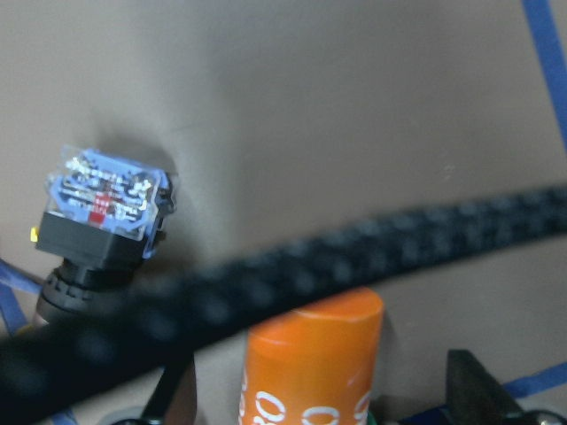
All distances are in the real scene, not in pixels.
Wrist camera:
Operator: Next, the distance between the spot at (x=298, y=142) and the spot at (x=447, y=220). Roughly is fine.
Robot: 7cm.
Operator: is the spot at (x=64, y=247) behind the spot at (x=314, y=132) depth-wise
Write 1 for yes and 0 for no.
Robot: 0
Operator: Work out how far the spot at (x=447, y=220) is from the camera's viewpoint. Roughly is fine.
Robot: 17cm.
